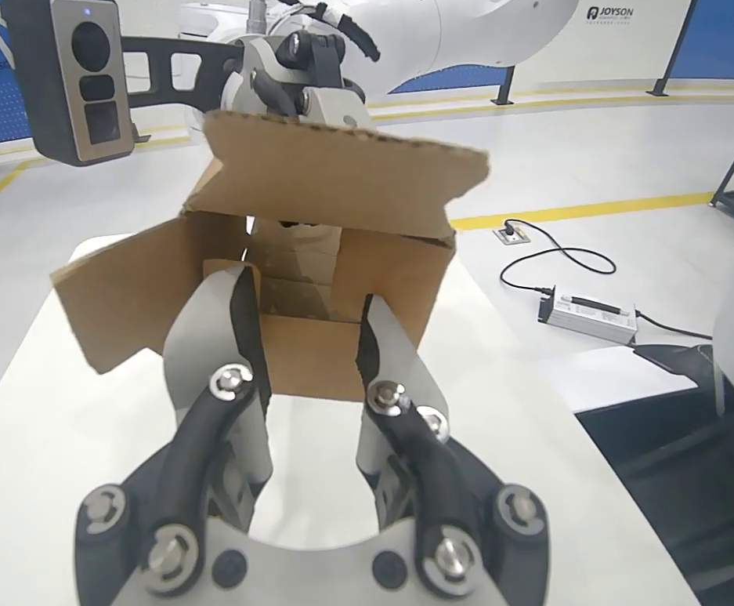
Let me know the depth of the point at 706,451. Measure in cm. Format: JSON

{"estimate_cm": 62.7}

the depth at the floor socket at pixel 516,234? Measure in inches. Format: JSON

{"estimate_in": 68.9}

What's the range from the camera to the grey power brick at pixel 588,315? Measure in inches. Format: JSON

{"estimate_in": 50.4}

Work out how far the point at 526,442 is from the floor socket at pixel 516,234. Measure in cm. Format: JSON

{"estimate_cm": 154.0}

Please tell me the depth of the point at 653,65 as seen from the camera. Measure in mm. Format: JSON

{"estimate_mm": 3206}

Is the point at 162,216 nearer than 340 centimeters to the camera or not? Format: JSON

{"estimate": true}

